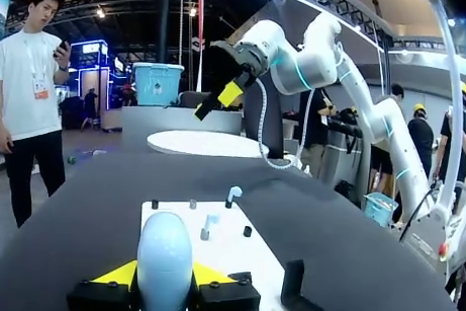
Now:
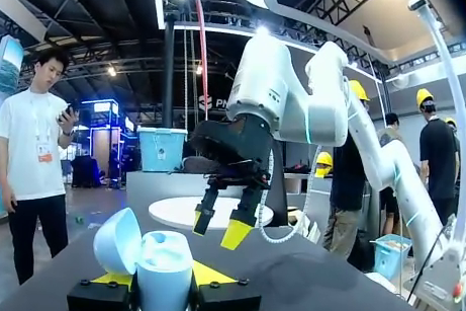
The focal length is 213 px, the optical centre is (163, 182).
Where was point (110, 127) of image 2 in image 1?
[99, 67]
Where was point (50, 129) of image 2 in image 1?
[45, 65]
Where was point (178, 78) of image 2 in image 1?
[173, 19]
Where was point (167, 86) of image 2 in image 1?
[161, 27]
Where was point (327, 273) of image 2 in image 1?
[327, 199]
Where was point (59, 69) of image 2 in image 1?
[54, 7]
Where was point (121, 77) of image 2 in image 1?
[110, 19]
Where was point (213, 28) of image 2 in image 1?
out of view
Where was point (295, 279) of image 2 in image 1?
[300, 199]
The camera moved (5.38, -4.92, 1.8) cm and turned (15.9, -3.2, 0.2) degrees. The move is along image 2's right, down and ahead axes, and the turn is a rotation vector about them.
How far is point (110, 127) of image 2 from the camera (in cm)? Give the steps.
In image 1: (99, 67)
Lens distortion: too large to triangulate
Depth by eye ≈ 547.0 cm
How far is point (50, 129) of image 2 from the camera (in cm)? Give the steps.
In image 1: (45, 65)
Lens distortion: too large to triangulate
Depth by eye ≈ 104.2 cm
